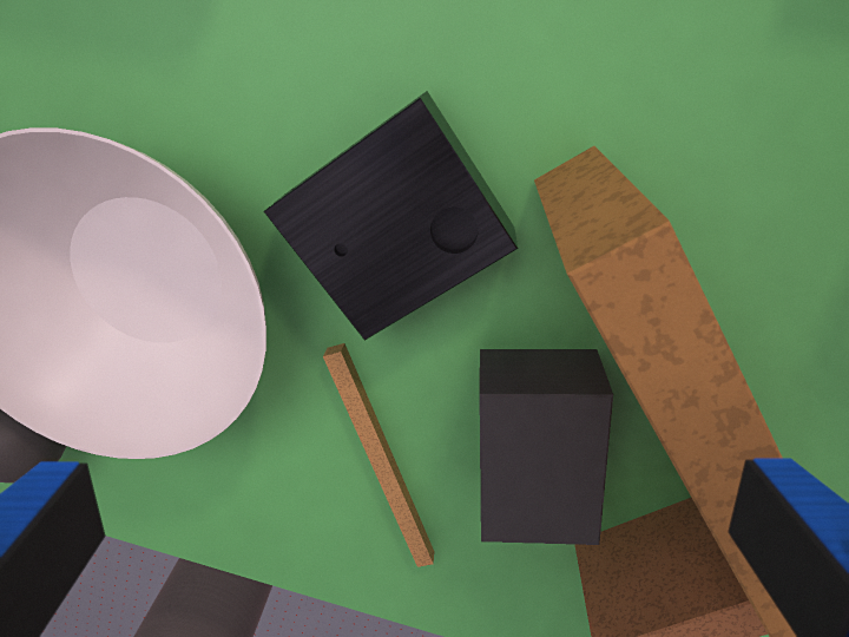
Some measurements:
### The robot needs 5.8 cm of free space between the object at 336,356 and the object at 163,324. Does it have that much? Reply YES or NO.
NO.

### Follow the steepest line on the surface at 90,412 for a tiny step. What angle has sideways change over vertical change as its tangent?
35°.

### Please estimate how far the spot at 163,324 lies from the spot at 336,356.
7.8 cm.

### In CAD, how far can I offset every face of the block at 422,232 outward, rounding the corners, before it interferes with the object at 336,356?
2.1 cm.

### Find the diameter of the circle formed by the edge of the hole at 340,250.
0.5 cm.

